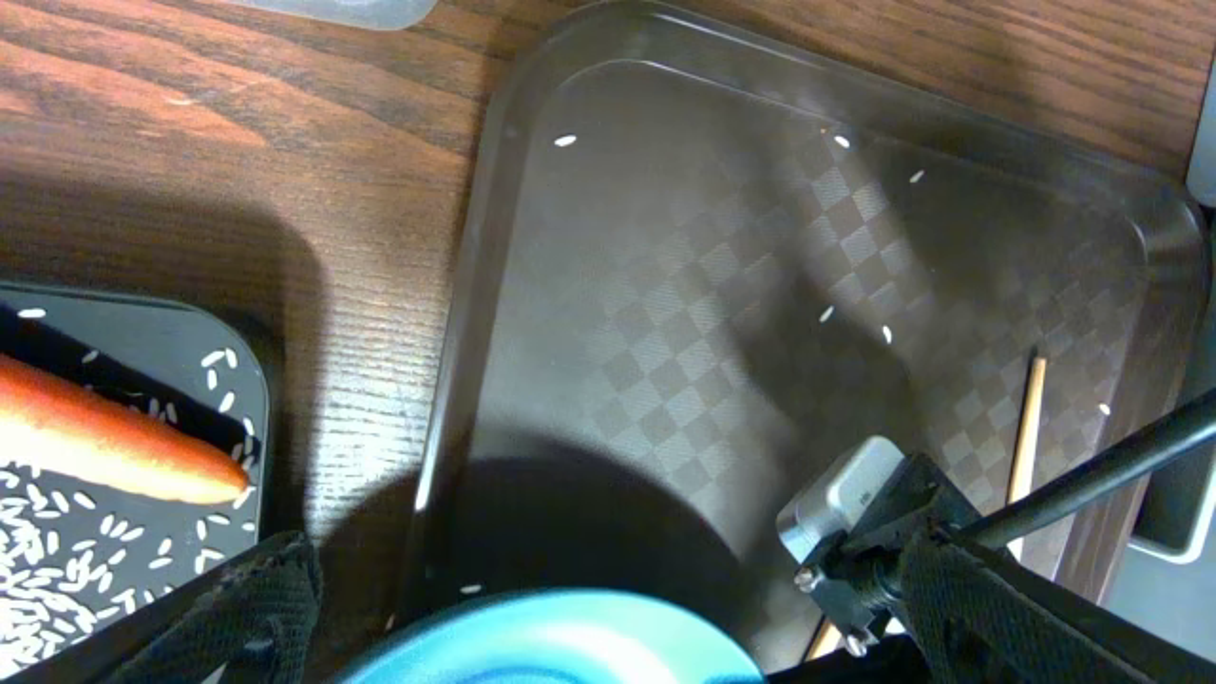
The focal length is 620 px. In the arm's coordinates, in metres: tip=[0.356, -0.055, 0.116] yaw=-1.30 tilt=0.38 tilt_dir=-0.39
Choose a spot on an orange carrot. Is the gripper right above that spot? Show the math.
Orange carrot: pixel (114, 428)
Going straight down, the gripper lands at: (525, 386)
Error right in the image ≈ -0.117 m
Error up in the image ≈ -0.004 m
Image right, in the arm's axes = (cos(yaw), sin(yaw)) = (cos(-1.30), sin(-1.30)) = (0.267, -0.964)
Image up, in the arm's axes = (-sin(yaw), cos(yaw)) = (0.964, 0.267)
Move = error right × image right + error up × image up = -0.117 × (0.267, -0.964) + (-0.004) × (0.964, 0.267) = (-0.035, 0.112) m
New position = tip + move = (0.356, -0.055) + (-0.035, 0.112) = (0.321, 0.057) m
Distance to move = √((-0.035)² + 0.112²) = 0.117 m
Lined up (within 0.02 m)? 0.117 ≥ 0.02, so no
